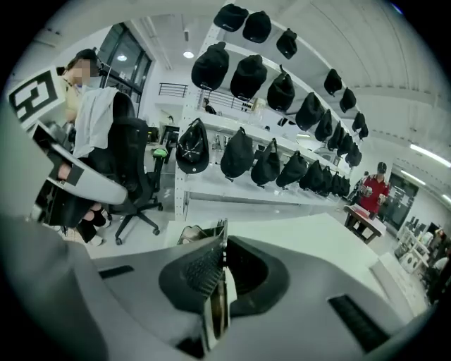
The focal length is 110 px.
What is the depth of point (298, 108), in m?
0.805
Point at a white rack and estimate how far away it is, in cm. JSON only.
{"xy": [184, 185], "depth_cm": 55.1}
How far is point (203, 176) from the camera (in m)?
0.668
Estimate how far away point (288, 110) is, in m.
0.931
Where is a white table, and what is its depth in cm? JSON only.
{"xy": [304, 233], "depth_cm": 23.9}
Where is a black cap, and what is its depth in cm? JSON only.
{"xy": [192, 150], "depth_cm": 44.9}
